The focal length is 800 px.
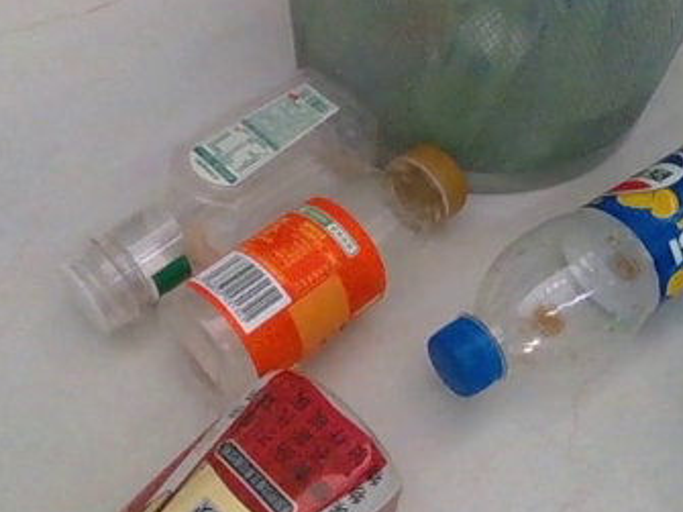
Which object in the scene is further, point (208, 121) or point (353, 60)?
point (208, 121)

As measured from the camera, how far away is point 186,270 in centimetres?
36.7

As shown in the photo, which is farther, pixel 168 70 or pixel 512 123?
pixel 168 70

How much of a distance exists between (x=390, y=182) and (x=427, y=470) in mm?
143

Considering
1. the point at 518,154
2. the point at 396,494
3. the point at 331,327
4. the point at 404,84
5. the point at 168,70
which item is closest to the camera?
the point at 396,494

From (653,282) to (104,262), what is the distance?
23.7 centimetres

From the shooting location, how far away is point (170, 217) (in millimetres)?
365

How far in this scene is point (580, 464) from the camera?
0.352 meters

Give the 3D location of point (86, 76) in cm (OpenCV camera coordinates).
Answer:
(-15.7, -11.0, 47.9)

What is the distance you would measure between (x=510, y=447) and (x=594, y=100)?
169 millimetres

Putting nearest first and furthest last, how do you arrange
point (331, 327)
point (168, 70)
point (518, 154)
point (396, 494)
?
point (396, 494)
point (331, 327)
point (518, 154)
point (168, 70)

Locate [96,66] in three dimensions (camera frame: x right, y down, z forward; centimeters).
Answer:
(-15.2, -11.7, 48.4)

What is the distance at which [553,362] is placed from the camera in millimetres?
365

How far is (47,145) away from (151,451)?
196mm

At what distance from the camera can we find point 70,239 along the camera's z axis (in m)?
0.410

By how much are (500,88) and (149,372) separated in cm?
20.8

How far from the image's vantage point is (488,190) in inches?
17.02

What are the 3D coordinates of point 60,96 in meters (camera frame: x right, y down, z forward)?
(-0.169, -0.095, 0.468)

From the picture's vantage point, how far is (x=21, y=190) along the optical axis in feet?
1.403

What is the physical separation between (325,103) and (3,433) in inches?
8.32

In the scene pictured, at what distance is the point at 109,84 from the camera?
0.476m

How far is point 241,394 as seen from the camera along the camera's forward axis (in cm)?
33.4

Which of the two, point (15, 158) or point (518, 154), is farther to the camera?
point (15, 158)
